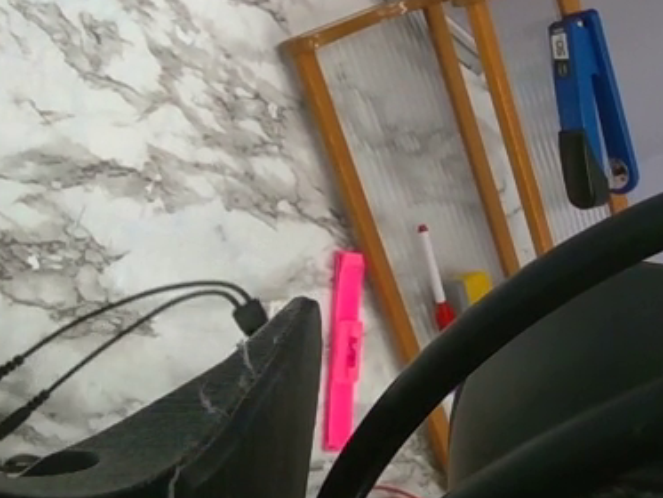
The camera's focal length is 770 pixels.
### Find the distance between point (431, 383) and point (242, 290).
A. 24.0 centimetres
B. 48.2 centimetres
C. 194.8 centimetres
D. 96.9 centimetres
B.

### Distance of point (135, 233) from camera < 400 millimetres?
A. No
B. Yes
A.

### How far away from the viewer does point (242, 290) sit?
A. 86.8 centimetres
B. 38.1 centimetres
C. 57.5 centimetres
C.

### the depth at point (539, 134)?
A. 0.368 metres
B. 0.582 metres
B.

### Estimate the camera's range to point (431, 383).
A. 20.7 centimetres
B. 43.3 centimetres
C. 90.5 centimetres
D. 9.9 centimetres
D.

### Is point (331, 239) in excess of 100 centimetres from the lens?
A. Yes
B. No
B.

